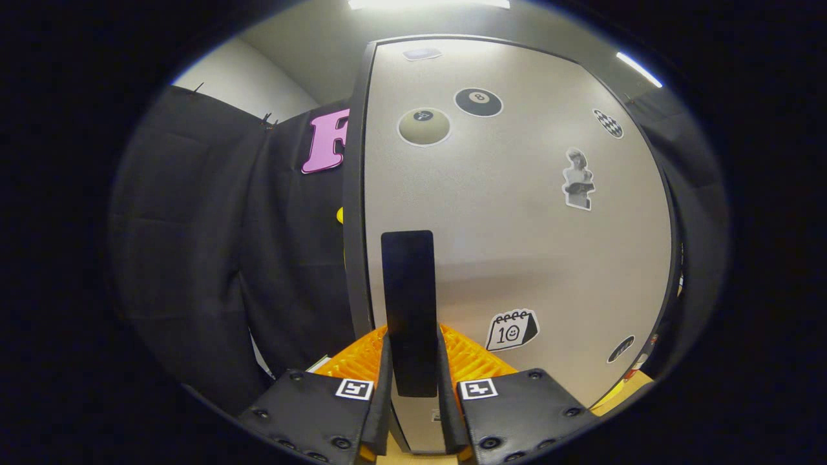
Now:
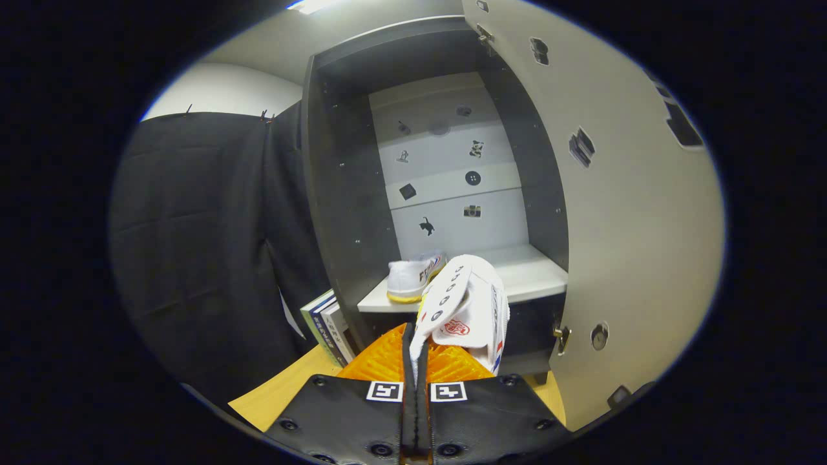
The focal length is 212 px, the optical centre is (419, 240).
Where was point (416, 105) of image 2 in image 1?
hidden
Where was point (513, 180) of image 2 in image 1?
hidden
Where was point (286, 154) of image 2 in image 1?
[278, 176]
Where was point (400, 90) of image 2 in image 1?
hidden
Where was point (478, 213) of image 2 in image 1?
hidden
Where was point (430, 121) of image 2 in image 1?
hidden
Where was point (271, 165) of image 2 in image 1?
[259, 184]
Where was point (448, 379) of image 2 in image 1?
on the gripper
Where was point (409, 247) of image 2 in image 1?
hidden
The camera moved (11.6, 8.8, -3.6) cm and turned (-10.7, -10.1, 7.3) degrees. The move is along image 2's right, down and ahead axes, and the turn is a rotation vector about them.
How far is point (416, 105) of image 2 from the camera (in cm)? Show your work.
In image 1: hidden, so can't triangulate
Depth by eye ≈ 47.3 cm
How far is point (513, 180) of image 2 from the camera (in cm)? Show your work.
In image 1: hidden, so can't triangulate
Depth by eye ≈ 46.0 cm
